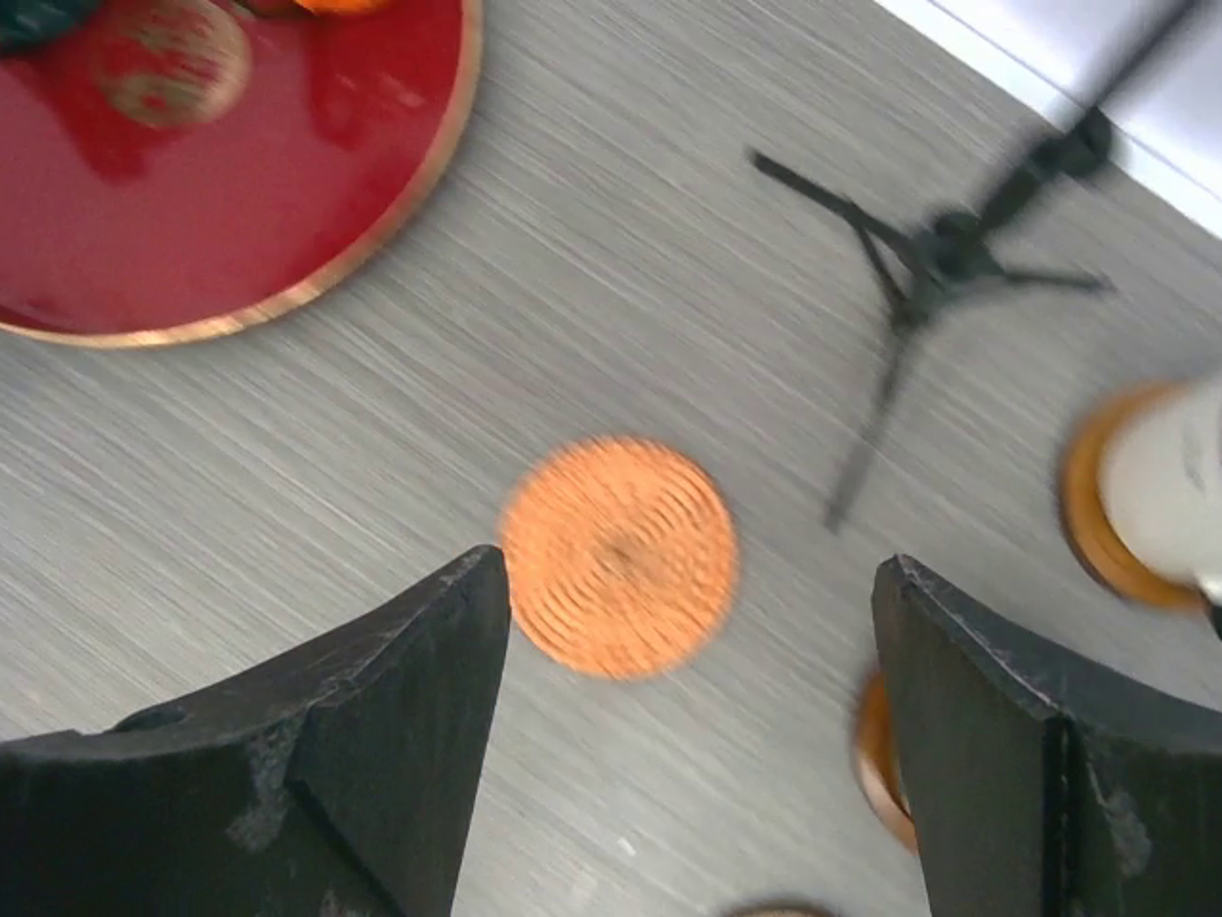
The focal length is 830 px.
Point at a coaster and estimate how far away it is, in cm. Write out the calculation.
Pixel: (617, 524)
Opposite edges: (604, 440), (639, 676)
Apparent span = √((639 - 604)² + (676 - 440)²) = 239 px
Real span ≈ 10.7 cm
Distance from the camera = focal length · real span / apparent span = 830 · 10.7 / 239 = 37.2 cm
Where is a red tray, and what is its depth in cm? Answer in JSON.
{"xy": [167, 170], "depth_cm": 38.6}
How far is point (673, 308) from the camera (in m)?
0.40
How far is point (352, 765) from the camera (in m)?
0.08
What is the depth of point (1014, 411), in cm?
40.1
